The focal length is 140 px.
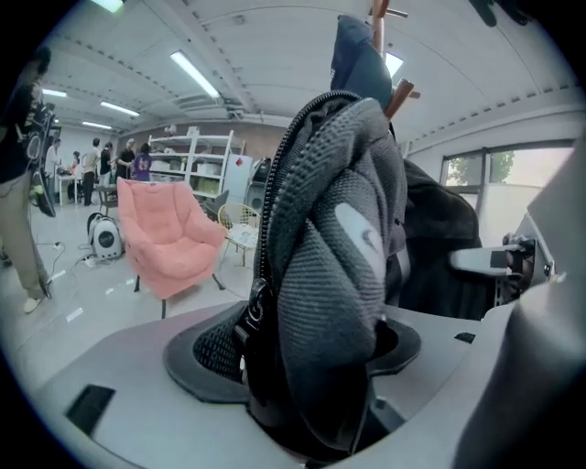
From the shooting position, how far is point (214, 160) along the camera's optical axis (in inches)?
104.06

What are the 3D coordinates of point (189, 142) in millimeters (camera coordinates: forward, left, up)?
(2474, 2589, 2208)

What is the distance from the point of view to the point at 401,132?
2076mm

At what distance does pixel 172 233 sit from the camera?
2.837 feet

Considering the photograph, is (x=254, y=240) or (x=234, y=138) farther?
(x=234, y=138)

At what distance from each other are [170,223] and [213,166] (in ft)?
7.70

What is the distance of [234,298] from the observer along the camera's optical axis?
1057 millimetres

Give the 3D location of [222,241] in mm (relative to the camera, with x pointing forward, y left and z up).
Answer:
(949, 542, -54)

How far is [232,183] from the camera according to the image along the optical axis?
2.54 metres

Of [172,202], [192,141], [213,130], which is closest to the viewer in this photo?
[172,202]

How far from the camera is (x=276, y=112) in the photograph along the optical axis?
2.64 meters

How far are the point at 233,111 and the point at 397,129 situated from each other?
3516mm

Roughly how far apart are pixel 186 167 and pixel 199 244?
9.389 ft

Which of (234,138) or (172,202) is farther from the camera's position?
(234,138)

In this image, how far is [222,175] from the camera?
2.48 metres

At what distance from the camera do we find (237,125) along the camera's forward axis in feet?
8.90

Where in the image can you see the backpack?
[339,256]

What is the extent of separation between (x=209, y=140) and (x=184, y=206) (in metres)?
2.64
